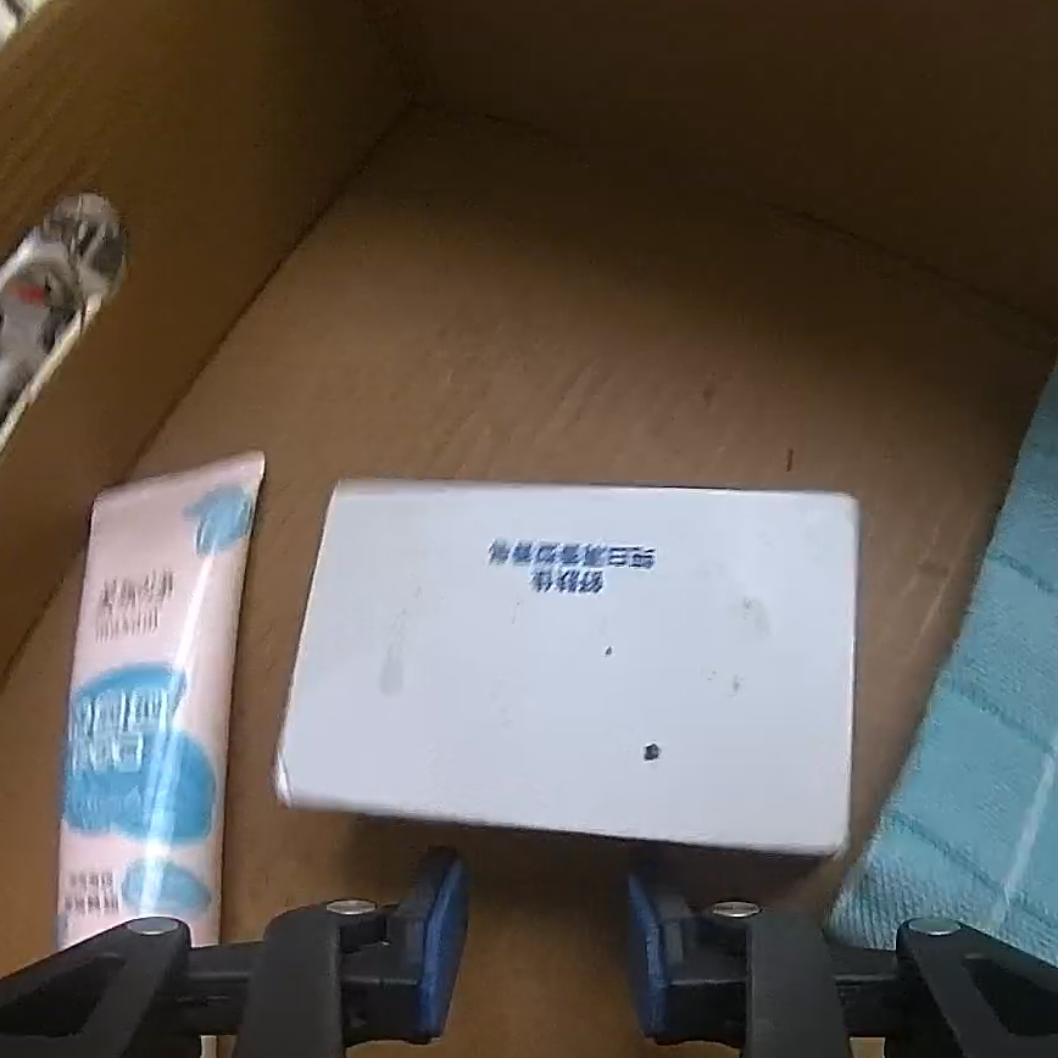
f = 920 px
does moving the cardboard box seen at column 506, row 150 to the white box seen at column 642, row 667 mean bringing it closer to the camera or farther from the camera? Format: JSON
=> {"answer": "closer"}
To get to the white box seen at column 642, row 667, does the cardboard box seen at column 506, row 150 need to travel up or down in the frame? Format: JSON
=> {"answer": "down"}
